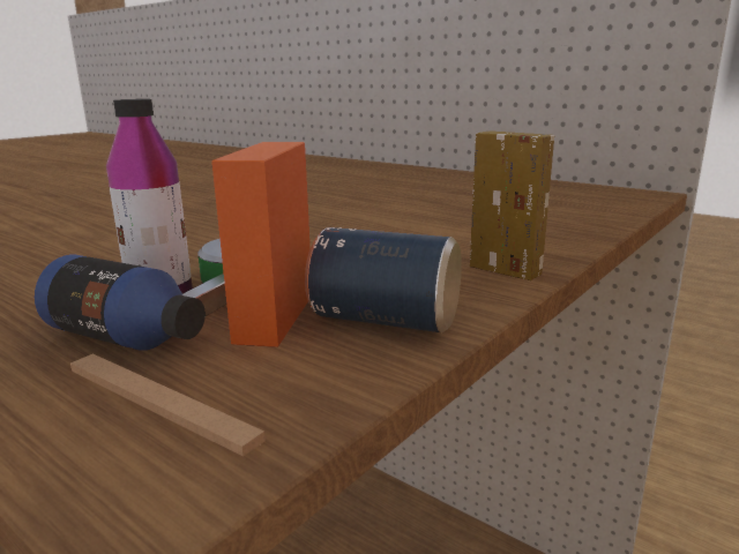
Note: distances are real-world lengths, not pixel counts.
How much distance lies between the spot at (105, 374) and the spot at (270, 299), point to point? 0.120 m
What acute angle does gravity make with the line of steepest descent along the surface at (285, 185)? 0 deg
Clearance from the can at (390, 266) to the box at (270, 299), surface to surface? 0.013 m
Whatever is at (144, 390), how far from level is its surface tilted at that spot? 1 deg
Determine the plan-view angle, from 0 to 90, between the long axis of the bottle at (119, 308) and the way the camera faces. 63 deg
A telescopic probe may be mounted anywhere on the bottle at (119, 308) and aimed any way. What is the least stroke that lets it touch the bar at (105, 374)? 0.013 m
